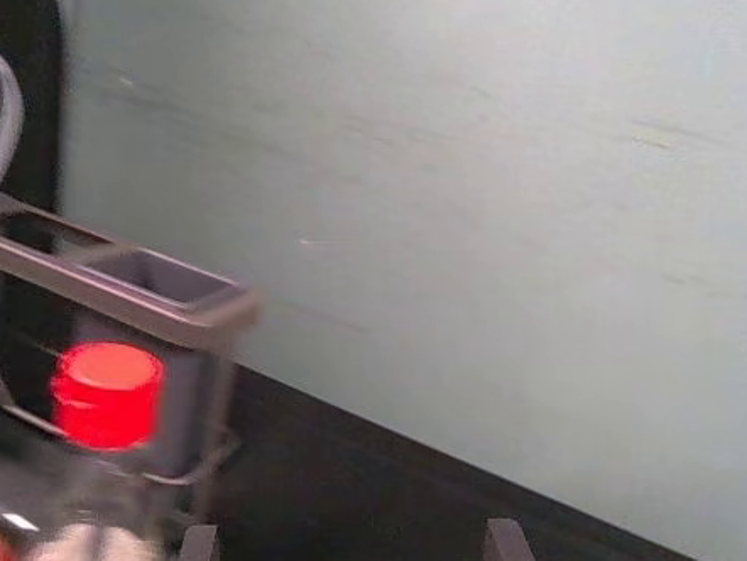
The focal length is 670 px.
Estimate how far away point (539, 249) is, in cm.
75.6
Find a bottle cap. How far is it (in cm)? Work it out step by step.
Position in the image: (107, 382)
Endpoints: (98, 448), (111, 343)
Span in the image = sqrt((111 - 98)^2 + (448 - 343)^2) = 106 px
Physical span: about 3.2 cm
Depth = focal length * physical span / span in the image = 670 * 3.2 / 106 = 20.2 cm
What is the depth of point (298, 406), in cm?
55.6
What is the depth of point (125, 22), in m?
0.913
